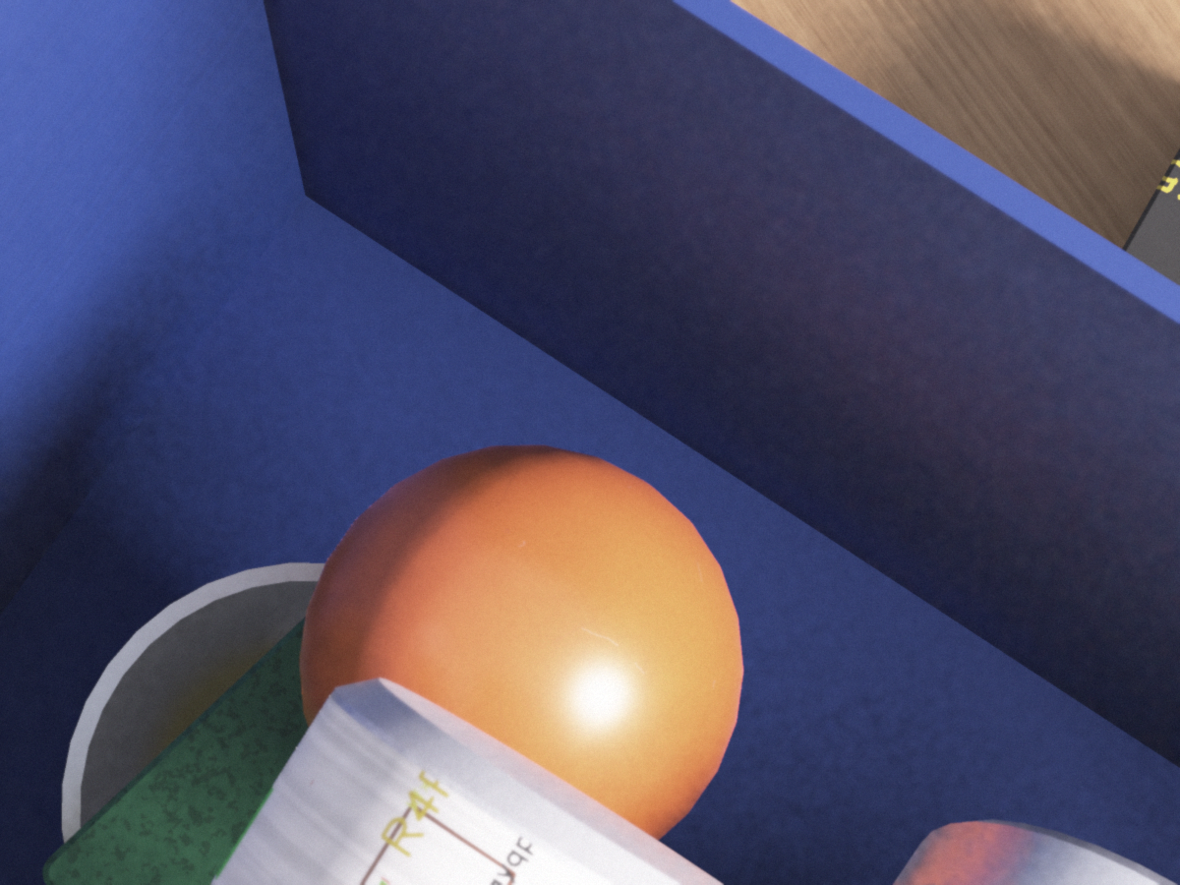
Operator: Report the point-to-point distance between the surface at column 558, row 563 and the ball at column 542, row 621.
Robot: ~0.01 meters
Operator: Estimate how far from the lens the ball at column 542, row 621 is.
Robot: ~0.56 meters
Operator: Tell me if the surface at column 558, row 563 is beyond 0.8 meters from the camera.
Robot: No
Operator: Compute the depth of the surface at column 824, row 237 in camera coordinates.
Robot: ~0.56 meters
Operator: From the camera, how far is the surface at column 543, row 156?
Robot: ~0.61 meters
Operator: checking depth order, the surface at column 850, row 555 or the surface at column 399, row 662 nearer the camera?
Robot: The surface at column 399, row 662
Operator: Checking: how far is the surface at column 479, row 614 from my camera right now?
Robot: ~0.56 meters
